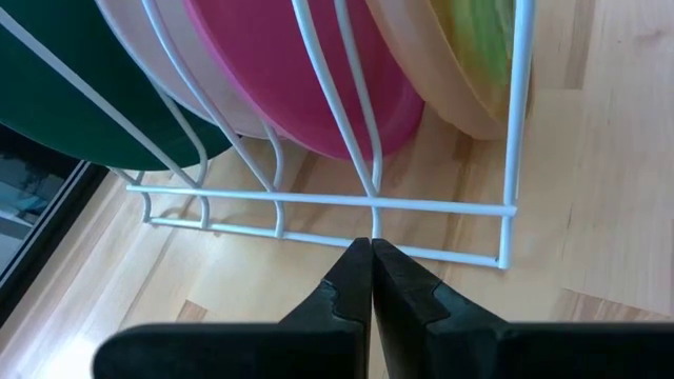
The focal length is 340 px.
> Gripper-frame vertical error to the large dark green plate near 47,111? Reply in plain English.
It's 3.5 cm up.
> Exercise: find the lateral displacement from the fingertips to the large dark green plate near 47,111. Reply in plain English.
Estimate: 16.9 cm to the left.
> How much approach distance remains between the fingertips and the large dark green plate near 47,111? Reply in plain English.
It's 9.0 cm.
